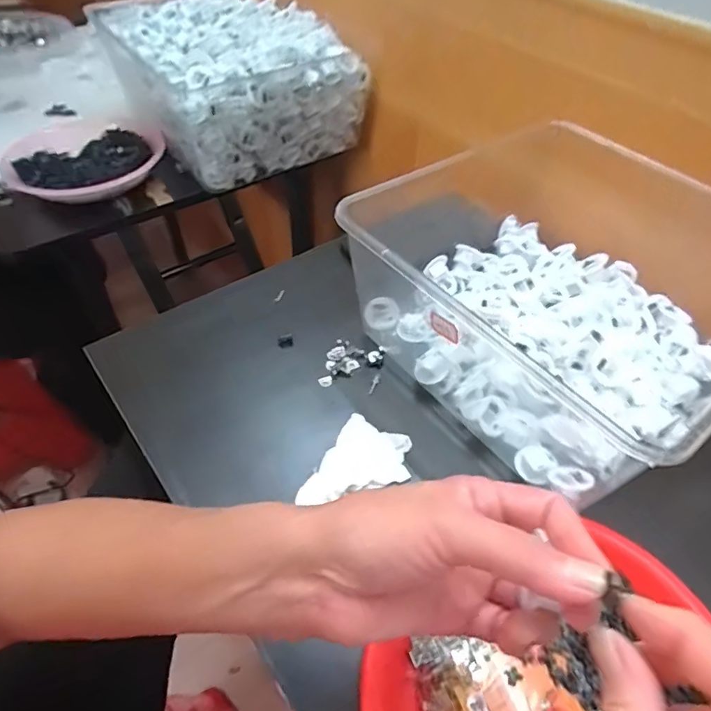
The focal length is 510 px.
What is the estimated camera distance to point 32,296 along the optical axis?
94.4cm

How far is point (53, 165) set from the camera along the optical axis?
67.1 cm

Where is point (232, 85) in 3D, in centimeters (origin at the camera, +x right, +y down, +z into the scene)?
(-13.9, -30.7, 58.5)

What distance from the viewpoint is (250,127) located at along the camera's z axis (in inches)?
24.81

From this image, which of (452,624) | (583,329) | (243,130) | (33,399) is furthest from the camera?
(33,399)

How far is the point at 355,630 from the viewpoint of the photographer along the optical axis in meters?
0.209

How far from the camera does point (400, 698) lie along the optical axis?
30.8cm

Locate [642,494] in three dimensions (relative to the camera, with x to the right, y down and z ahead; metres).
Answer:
(0.312, 0.150, 0.546)

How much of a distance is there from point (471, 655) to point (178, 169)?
2.180 feet

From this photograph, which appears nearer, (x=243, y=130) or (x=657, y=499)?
(x=657, y=499)

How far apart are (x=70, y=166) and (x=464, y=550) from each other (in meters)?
0.708

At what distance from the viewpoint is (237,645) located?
95.2 cm

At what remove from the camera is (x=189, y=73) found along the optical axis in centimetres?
58.2

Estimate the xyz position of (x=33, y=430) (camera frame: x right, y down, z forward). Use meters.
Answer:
(-0.668, 0.155, 1.076)

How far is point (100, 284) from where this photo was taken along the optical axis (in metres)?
0.945

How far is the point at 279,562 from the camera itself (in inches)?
8.48

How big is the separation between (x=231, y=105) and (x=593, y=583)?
59.8 cm

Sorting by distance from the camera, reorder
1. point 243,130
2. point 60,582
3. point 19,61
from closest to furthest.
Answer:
point 60,582, point 243,130, point 19,61

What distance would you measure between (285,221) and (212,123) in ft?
1.590

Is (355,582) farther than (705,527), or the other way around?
(705,527)

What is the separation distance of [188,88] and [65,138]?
270mm

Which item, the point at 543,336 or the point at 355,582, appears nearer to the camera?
the point at 355,582

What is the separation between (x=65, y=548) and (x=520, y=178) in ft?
1.848
